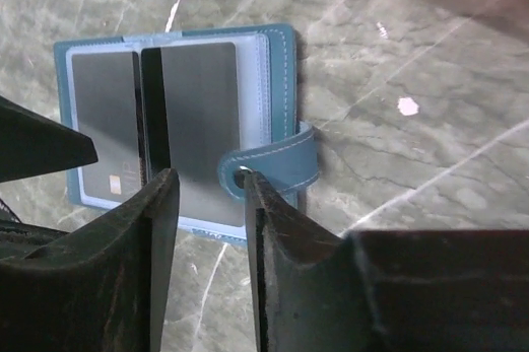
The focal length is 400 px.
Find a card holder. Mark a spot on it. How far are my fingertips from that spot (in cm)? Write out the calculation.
Where the fingertips would meet: pixel (218, 174), depth ≈ 14.9 cm
Card holder: pixel (213, 96), depth ≈ 18.3 cm
Ahead = object depth - fingertip depth = 18.3 - 14.9 = 3.4 cm
Right of the fingertips ≈ -0.3 cm
Down from the fingertips ≈ -3.2 cm
Straight-line distance = √(ahead² + right² + down²) = √(3.4² + (-0.3)² + (-3.2)²) = 4.7 cm
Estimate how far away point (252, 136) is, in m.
0.177
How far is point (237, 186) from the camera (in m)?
0.156
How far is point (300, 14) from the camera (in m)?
0.165
